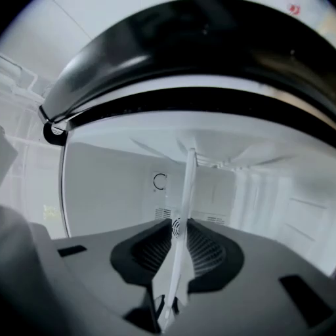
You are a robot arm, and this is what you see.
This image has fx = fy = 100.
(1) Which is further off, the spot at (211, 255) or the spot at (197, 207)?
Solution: It's the spot at (197, 207).
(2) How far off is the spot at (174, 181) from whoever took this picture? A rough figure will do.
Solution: Its depth is about 235 millimetres.
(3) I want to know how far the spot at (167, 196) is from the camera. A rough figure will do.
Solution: Somewhere near 236 millimetres.
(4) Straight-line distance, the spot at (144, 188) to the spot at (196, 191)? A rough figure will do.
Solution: 132 millimetres or so.
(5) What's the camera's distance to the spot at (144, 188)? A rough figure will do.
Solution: The depth is 253 millimetres.
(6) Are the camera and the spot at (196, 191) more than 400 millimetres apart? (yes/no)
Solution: no
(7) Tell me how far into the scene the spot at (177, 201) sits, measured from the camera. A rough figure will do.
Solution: Estimated at 229 millimetres.
